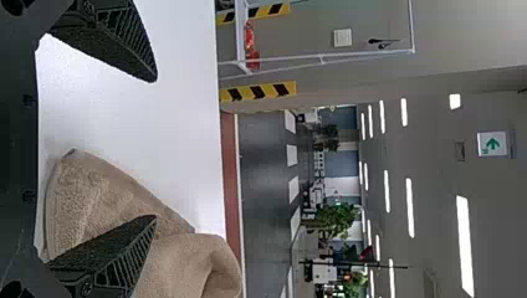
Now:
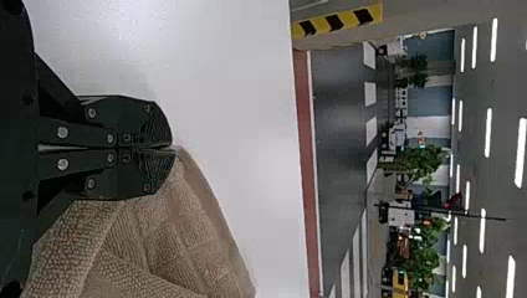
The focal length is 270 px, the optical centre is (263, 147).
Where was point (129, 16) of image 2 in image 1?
[107, 85]
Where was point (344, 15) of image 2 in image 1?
[266, 87]
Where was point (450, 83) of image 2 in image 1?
[356, 149]
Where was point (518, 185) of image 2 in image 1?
[412, 235]
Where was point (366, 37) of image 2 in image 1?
[284, 106]
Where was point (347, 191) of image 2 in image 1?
[273, 249]
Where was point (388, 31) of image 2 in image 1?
[302, 103]
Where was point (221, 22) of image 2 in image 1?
[167, 92]
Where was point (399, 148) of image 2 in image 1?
[319, 206]
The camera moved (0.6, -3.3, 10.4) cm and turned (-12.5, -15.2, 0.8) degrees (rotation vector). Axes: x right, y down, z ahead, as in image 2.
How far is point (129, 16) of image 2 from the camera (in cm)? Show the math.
Match in image 1: (107, 85)
Lens distortion: small
With the camera's turn undone = (107, 85) rotated by (12.5, 15.2, -0.8) degrees = (183, 31)
Disparity in x = 183 - 129 = 54 px
Pixels from centre = 183 - 263 = -80 px
Depth = (focal length × move right - pixels from centre × move ahead) / disparity = (270 × 0.6 - (-80) × 10.4) / 54 = (162 - (-832)) / 54 = 994 / 54 = 18.4 cm
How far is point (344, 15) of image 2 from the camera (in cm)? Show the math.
Match in image 1: (266, 87)
Lens distortion: small
With the camera's turn undone = (266, 87) rotated by (12.5, 15.2, -0.8) degrees = (342, 16)
Disparity in x = 342 - 344 = -2 px, too small to triangulate
Depth by eye ≈ 175.6 cm
